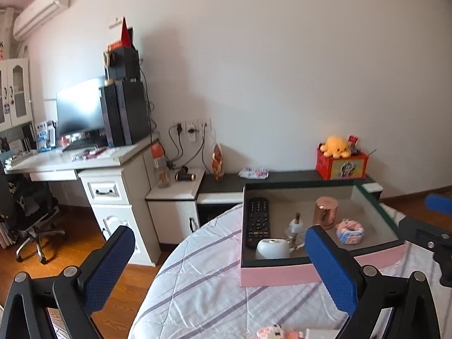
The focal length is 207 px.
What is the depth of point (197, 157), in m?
1.423
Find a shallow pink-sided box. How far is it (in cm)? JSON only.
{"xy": [277, 274], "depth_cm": 25.2}
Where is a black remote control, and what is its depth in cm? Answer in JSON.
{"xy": [257, 222], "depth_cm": 38.9}
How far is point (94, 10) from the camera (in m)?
1.077
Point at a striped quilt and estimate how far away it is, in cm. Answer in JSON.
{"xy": [196, 299], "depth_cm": 25.0}
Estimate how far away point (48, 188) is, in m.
1.234
